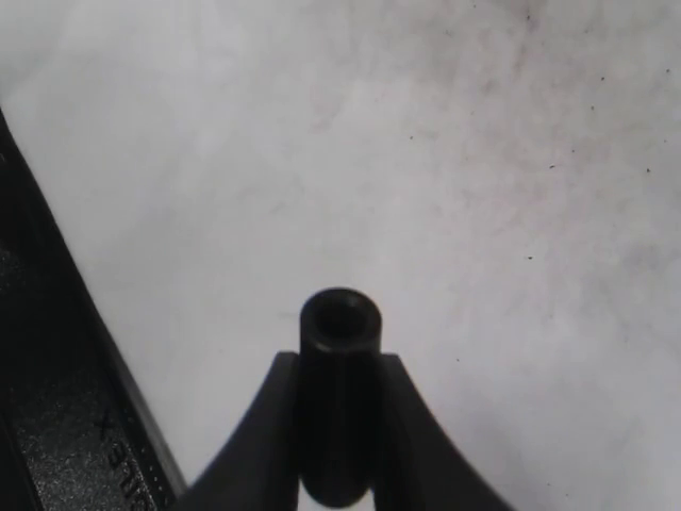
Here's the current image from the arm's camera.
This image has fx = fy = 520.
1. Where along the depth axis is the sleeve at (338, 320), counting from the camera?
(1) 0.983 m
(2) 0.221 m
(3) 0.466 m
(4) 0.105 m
4
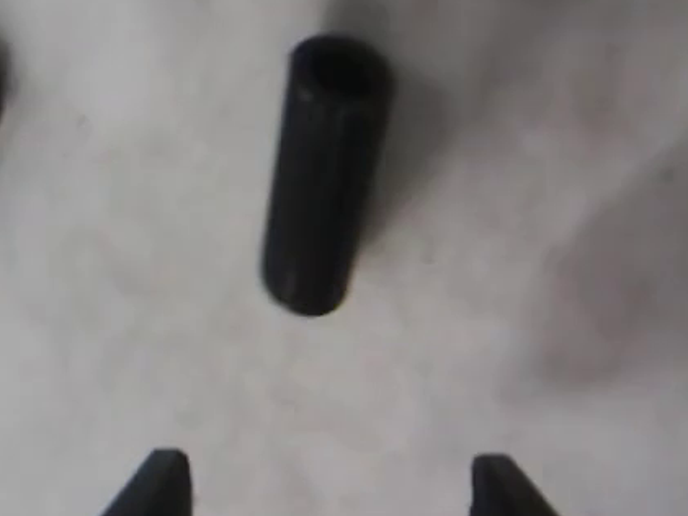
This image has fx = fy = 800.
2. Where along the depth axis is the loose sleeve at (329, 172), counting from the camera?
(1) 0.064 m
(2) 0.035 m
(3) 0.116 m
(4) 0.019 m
3
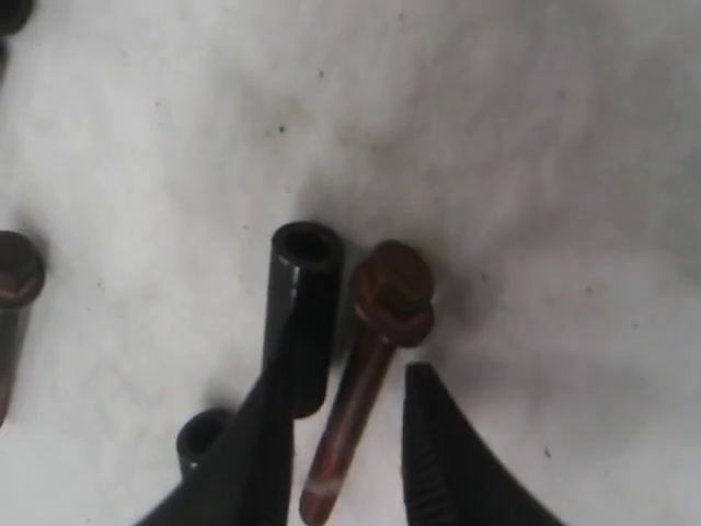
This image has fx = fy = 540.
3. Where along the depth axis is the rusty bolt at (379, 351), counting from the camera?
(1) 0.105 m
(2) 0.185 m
1
